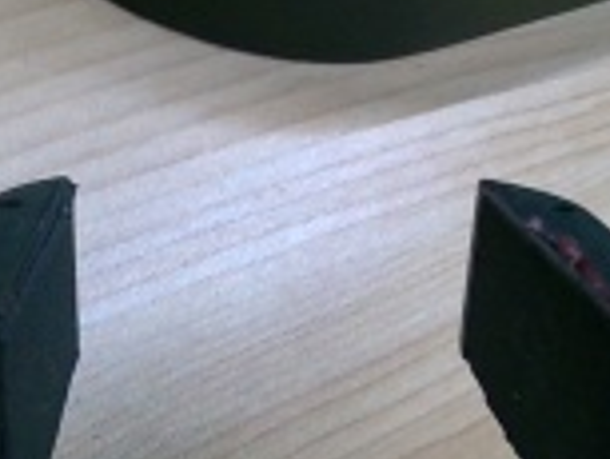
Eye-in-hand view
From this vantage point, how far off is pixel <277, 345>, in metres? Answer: 0.146 metres
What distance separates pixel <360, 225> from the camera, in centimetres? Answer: 16.5 centimetres
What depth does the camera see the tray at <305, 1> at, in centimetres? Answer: 16.5 centimetres
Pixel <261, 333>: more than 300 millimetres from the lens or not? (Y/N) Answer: N
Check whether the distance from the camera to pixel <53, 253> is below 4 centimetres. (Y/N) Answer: N
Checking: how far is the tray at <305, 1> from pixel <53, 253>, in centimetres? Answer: 9.2 centimetres
